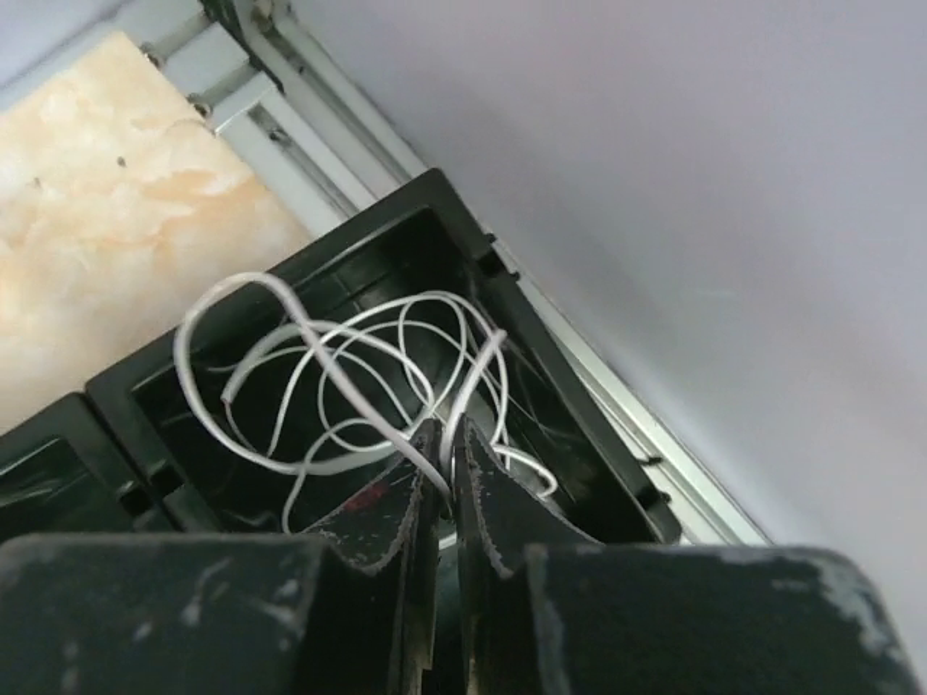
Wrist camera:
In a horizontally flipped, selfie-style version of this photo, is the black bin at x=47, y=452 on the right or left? Right.
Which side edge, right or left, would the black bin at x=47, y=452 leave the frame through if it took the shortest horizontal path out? Left.
